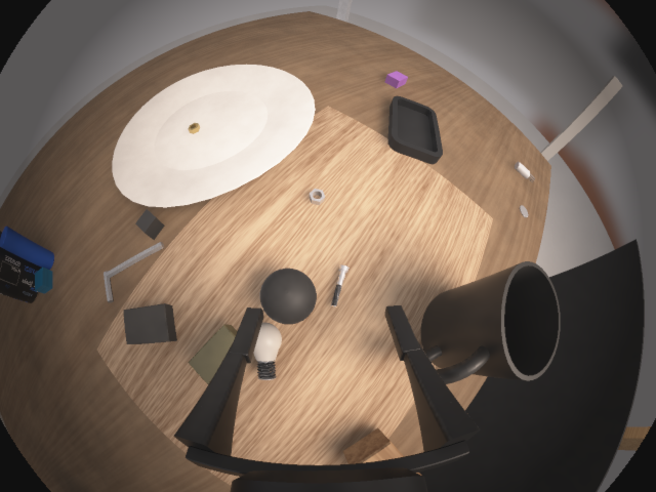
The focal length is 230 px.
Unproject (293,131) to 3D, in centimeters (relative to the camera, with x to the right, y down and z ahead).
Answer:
(-3.5, -11.8, 21.6)

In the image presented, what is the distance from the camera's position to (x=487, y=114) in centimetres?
34.2

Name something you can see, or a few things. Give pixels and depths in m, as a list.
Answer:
- bulb [268,351]: 0.141 m
- mug [483,326]: 0.107 m
- block [213,353]: 0.135 m
- nut [318,193]: 0.209 m
- bolt [339,284]: 0.179 m
- ball [288,296]: 0.138 m

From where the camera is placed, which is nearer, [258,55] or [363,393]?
[363,393]

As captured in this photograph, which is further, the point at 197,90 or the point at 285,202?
the point at 197,90

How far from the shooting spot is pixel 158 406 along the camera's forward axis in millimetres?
125

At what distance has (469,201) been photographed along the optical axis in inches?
9.40

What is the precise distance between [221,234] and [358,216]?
0.12 m

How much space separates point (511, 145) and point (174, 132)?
561 millimetres

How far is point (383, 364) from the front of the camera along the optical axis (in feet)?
0.54

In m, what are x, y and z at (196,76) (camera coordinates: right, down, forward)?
(-0.201, -0.260, 0.244)

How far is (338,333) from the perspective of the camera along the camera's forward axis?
171 mm

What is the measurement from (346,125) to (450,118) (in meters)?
0.20

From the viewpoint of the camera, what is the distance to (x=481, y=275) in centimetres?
20.6

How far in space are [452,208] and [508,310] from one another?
12.6 centimetres

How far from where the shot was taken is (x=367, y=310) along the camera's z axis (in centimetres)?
18.0

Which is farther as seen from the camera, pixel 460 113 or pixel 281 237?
pixel 460 113

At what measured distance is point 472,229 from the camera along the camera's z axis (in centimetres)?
22.4
